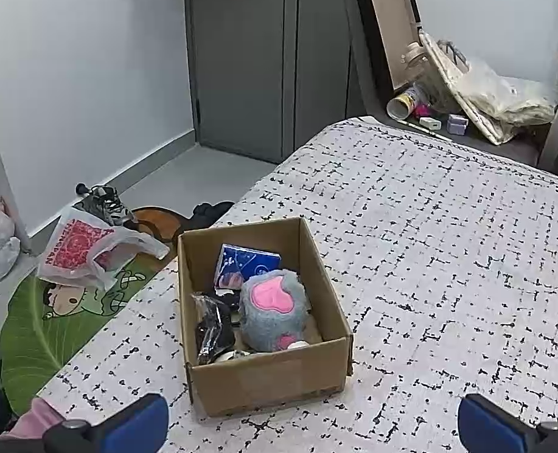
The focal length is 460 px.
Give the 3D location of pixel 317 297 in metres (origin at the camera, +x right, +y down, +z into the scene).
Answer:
(0.043, 0.079, 0.500)

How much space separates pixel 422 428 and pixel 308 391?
122mm

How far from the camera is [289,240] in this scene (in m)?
0.561

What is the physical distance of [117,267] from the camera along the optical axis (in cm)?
128.5

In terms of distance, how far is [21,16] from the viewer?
1.085 meters

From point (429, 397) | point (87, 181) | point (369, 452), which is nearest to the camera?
point (369, 452)

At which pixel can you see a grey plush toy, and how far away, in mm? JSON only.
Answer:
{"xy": [271, 315], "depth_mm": 461}

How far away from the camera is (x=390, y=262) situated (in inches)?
24.17

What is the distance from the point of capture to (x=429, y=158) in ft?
2.855

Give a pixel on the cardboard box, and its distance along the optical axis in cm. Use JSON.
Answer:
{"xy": [271, 377], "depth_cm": 40.4}

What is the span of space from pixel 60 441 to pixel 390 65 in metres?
1.143

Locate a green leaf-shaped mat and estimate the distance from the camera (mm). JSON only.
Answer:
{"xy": [39, 334], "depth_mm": 1099}

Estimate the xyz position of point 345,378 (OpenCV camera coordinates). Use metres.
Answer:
(0.067, 0.152, 0.434)

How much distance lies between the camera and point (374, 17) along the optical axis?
1021 millimetres

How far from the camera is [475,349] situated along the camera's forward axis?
0.474 metres

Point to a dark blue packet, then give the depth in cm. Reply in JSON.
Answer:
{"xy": [246, 265], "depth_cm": 53.9}

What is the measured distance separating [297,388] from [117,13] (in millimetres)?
1463

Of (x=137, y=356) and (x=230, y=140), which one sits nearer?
(x=137, y=356)

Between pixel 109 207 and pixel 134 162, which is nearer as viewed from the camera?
pixel 109 207

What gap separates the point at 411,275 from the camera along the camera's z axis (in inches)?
23.19

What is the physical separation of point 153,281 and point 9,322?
839mm

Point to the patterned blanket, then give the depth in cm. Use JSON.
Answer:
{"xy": [472, 280], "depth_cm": 57.5}
